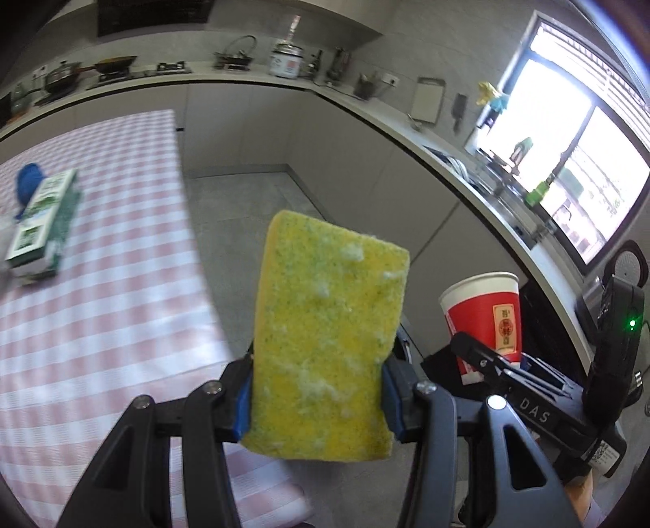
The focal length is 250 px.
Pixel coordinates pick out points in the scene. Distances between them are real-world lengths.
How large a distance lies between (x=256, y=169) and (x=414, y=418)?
81.50 inches

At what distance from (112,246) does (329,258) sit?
200mm

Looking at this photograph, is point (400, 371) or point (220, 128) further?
point (220, 128)

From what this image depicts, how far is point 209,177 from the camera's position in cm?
167.1

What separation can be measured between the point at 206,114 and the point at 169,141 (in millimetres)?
1362

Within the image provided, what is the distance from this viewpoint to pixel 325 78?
174.4 cm

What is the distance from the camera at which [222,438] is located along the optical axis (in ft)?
0.198

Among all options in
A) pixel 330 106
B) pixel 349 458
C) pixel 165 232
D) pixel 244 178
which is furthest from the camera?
pixel 244 178

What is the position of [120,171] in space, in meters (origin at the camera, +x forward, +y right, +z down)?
(0.226, -0.257, -0.139)

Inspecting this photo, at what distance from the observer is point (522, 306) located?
707 mm

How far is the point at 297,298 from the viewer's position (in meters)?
0.091

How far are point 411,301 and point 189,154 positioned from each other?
1.729 meters

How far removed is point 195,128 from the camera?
1.287 metres

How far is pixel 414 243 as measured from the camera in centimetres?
114.0

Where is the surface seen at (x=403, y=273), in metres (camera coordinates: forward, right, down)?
(0.105, 0.038, -0.001)

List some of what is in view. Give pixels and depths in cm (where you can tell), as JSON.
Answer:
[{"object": "checked table", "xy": [122, 284], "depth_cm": 15.0}, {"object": "yellow-green sponge", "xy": [325, 337], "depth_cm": 9.1}, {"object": "blue lid", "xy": [29, 181]}]

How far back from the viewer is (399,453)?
89.4 cm

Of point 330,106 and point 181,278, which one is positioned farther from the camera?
point 330,106
